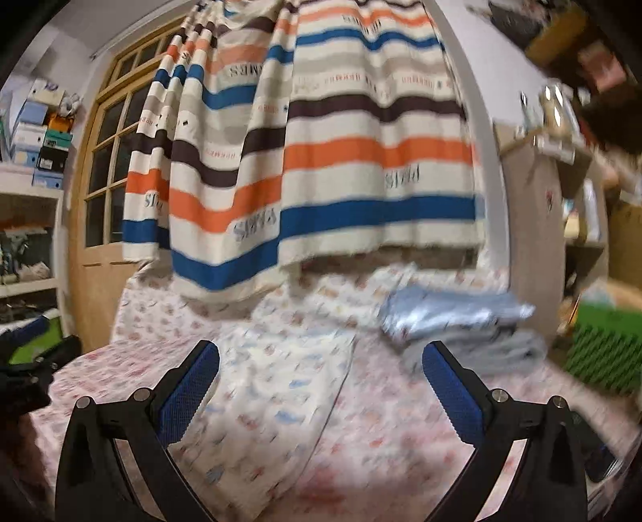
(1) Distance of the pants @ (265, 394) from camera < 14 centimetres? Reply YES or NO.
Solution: NO
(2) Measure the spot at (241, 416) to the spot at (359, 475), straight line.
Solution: approx. 16.2 centimetres
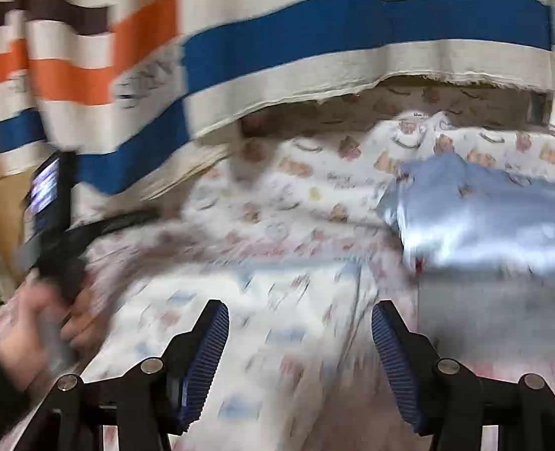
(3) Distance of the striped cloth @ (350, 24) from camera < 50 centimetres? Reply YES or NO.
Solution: YES
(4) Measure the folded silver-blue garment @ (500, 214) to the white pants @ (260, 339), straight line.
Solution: approx. 23.2 centimetres
